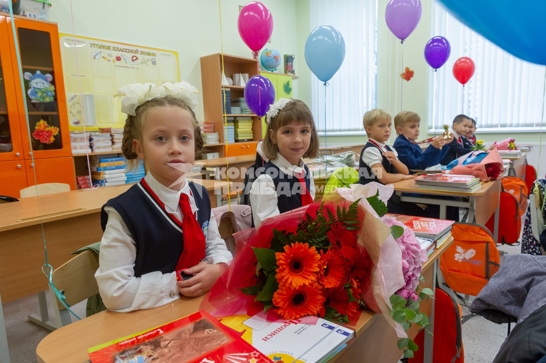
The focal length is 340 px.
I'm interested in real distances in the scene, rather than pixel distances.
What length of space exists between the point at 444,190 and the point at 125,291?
76.1 inches

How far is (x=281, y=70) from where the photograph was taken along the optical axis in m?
6.09

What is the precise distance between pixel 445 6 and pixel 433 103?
16.3 ft

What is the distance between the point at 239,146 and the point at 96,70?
2.04 metres

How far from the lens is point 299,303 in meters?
0.63

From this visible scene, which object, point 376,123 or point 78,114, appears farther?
point 78,114

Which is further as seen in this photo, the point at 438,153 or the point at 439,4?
the point at 438,153

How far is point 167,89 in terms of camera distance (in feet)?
2.92

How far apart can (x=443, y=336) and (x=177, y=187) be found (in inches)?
41.1

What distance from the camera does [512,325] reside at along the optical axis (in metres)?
1.96

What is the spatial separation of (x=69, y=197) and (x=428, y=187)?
2209 millimetres

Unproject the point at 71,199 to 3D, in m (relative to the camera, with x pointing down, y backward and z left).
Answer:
(0.11, -1.99, 1.18)

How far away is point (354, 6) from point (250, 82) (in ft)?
12.0

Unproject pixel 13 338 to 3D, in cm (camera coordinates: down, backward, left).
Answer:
(86, -187, 142)

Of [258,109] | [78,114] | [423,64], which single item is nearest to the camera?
[258,109]

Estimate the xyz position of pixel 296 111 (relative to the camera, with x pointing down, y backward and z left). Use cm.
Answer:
(-28, -134, -9)

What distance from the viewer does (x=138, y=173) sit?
1.33 m

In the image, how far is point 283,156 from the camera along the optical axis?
1417 millimetres

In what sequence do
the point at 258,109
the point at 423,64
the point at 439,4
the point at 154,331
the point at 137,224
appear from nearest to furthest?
the point at 154,331
the point at 137,224
the point at 439,4
the point at 258,109
the point at 423,64

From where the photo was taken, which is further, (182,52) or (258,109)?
(182,52)

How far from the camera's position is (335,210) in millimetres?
680

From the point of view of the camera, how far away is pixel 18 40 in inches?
115

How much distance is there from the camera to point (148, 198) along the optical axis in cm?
87
